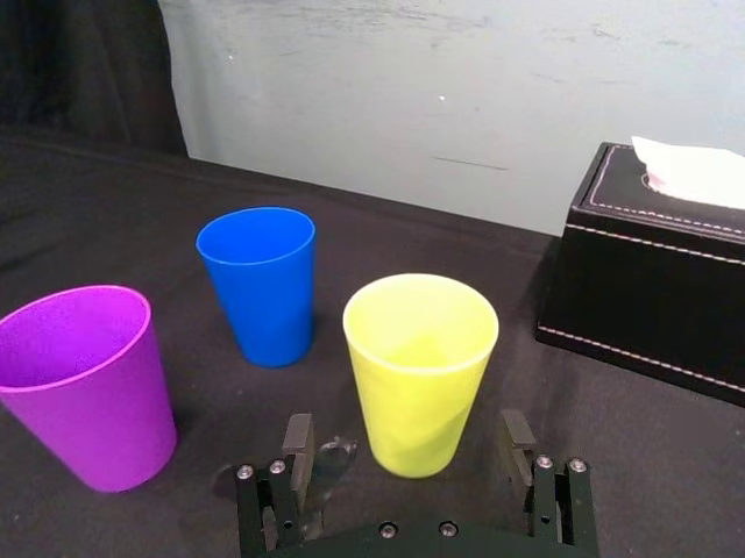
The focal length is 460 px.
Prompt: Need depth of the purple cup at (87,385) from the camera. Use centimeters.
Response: 16.5

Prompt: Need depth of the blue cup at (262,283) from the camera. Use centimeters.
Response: 23.2

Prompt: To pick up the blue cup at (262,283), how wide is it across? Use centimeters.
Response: 5.3

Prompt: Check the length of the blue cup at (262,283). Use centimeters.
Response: 9.4

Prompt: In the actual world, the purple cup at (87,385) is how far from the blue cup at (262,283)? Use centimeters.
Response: 9.0

